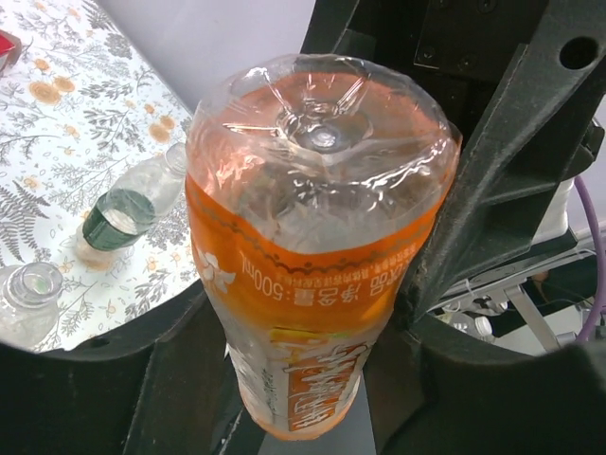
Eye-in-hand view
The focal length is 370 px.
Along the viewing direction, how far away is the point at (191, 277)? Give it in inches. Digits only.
23.0
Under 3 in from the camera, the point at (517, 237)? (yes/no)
no
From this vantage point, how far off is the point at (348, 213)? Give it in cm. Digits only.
6.6
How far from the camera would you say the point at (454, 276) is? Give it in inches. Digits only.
3.7
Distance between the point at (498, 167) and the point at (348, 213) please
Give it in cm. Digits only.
4.9
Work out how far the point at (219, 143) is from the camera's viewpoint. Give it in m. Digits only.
0.072
